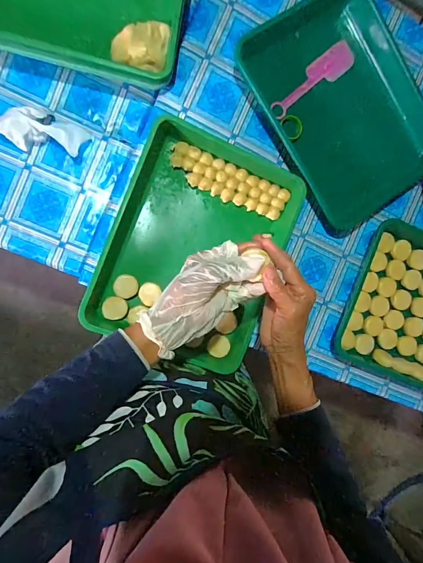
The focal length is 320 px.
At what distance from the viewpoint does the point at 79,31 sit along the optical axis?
55.0 cm

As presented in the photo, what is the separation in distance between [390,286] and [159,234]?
44.5 centimetres

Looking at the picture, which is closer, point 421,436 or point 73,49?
point 73,49

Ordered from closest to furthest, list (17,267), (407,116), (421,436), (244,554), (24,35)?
1. (244,554)
2. (24,35)
3. (407,116)
4. (17,267)
5. (421,436)

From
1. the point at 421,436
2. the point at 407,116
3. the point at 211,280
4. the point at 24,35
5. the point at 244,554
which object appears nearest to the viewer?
the point at 244,554

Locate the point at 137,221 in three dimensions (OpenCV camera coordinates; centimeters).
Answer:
(-12.2, -10.0, 54.6)

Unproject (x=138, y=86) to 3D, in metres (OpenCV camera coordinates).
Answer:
(-0.125, -0.337, 0.570)

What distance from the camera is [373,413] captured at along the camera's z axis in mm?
1433

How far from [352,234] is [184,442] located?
0.50m

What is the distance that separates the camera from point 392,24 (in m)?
0.59

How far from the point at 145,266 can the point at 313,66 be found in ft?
1.52

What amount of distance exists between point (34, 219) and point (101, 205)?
11.1cm

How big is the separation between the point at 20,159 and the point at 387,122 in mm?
652

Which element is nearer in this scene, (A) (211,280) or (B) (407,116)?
(A) (211,280)

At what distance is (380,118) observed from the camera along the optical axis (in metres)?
0.59

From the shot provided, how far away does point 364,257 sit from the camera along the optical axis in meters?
0.60

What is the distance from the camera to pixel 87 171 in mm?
570

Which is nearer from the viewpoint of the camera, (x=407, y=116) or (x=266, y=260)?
(x=266, y=260)

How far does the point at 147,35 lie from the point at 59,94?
0.575 ft

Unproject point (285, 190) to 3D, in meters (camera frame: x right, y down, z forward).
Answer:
(0.132, -0.161, 0.567)

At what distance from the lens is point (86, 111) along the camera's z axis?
56.7 centimetres

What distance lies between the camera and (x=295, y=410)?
1.276 ft

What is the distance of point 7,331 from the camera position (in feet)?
3.88
